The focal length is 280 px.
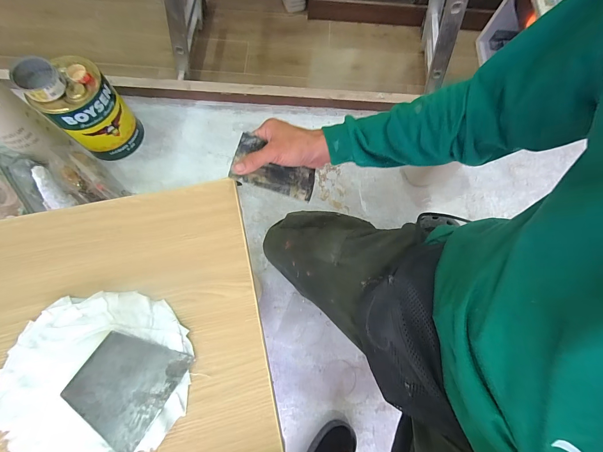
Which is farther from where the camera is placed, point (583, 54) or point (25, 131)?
point (25, 131)

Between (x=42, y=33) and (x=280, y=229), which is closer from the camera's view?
(x=280, y=229)

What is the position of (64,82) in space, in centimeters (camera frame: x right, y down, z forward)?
(-52.6, -31.8, 62.4)

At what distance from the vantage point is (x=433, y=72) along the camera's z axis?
45.56 inches

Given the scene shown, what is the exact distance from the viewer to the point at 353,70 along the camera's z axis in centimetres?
135.8

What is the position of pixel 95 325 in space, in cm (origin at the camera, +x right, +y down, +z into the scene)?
(-24.5, 11.9, 33.4)

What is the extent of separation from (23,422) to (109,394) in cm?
10.1

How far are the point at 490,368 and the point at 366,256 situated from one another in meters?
0.229

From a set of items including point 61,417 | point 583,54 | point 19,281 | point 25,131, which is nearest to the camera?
point 583,54

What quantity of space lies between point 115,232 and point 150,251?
0.056 metres

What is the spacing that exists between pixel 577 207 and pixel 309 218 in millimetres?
396

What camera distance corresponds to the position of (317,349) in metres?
0.681

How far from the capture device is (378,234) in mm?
472

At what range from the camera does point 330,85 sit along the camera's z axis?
1.347m

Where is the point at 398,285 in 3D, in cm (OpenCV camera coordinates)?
(12.4, 7.5, 35.9)

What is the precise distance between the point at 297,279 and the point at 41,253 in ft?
1.310

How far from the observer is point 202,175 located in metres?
0.808

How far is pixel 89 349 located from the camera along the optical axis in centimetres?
32.4

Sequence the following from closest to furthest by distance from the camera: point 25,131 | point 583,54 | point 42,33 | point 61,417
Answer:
point 583,54
point 61,417
point 25,131
point 42,33

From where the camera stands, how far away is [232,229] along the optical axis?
39.3 cm

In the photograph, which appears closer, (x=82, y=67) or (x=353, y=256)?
(x=353, y=256)

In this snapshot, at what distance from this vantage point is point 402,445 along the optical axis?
0.404 metres

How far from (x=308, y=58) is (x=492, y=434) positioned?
1.535 m
